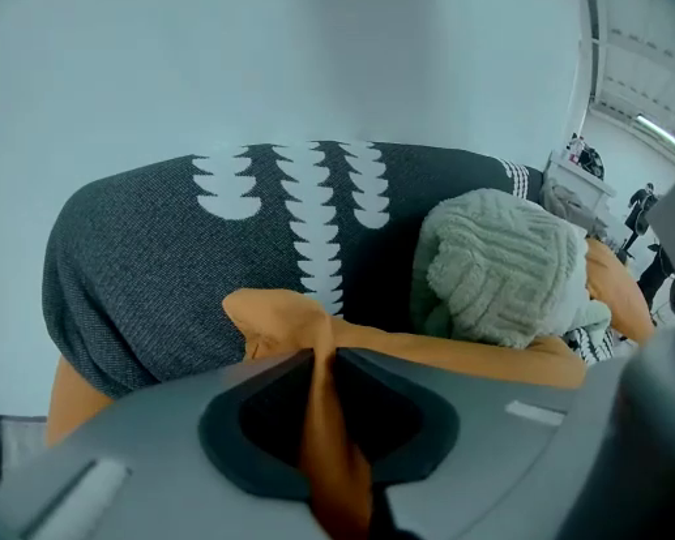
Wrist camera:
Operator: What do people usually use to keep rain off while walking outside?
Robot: An umbrella
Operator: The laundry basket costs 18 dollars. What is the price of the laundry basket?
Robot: 18 dollars
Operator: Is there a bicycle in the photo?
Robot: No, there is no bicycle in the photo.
Operator: Need depth of the orange fabric at 286,316 from the camera.
Robot: 122 mm.
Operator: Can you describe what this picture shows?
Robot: A gripper holds a piece of orange cloth in front of a dark grey patterned fabric and a bundled pale green textured cloth, with part of a room visible at the right.
Operator: Depth of pixel 338,172 from the viewer?
Robot: 164 mm.
Operator: Pixel 439,161 and pixel 347,112: which one is nearer to the camera?
Robot: Pixel 347,112.
Operator: the depth at pixel 486,112?
Robot: 291 mm.
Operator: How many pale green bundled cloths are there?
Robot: There is one pale green bundled cloth.
